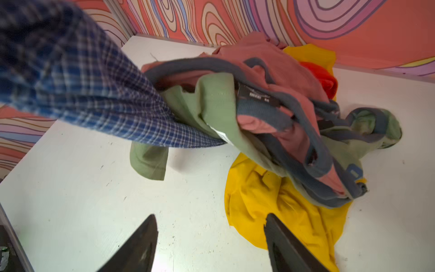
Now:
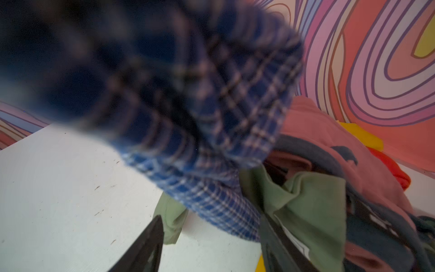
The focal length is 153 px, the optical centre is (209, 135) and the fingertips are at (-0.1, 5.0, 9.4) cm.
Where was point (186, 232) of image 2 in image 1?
[176, 170]
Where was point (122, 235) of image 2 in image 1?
[130, 192]
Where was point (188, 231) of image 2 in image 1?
[179, 169]
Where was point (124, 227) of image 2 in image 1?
[130, 186]
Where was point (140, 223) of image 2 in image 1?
[141, 181]
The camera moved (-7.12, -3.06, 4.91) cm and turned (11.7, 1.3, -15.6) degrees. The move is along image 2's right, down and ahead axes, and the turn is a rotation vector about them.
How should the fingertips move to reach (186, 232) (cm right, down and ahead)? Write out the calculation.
Same point in image 1: (176, 170)
Lens distortion: small, but non-square pixels can throw off triangulation
Estimated depth ~ 27.0 cm
Right of the camera ~ -4.1 cm
Down from the camera ~ 16.0 cm
Offset = (right, down, depth) - fingertips = (-4.1, 16.0, 27.0) - (-0.1, 5.0, 9.4) = (-4.0, 11.0, 17.6) cm
Between the fingers? no
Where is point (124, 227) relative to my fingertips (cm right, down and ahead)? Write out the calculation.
Same point in image 1: (130, 186)
Lens distortion: small, but non-square pixels can throw off triangulation
Estimated depth ~ 28.3 cm
Right of the camera ~ -15.6 cm
Down from the camera ~ 16.0 cm
Offset = (right, down, depth) - fingertips = (-15.6, 16.0, 28.3) - (-0.1, 5.0, 9.4) = (-15.5, 11.0, 18.9) cm
Between the fingers? no
